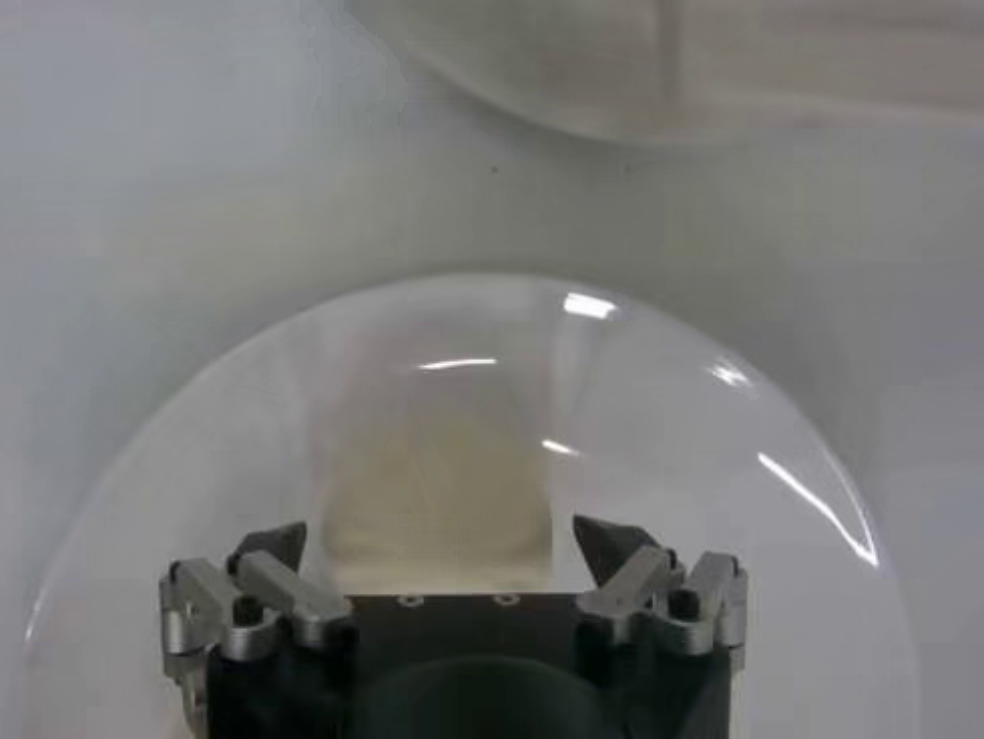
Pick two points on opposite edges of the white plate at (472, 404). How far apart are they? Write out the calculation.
Physical size ≈ 26.9 cm
Edges: (87, 507), (862, 507)
Apparent size = 862 − 87 = 775 px
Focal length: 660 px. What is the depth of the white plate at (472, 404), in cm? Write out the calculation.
Distance from the camera = focal length × physical size ÷ apparent size = 660 × 26.9 ÷ 775 = 22.9 cm
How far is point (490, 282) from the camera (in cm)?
22.3
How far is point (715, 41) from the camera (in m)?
0.250
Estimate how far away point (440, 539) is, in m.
0.241
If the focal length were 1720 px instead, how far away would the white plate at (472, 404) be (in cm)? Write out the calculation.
Distance from the camera = focal length × physical size ÷ apparent size = 1720 × 26.9 ÷ 775 = 59.7 cm
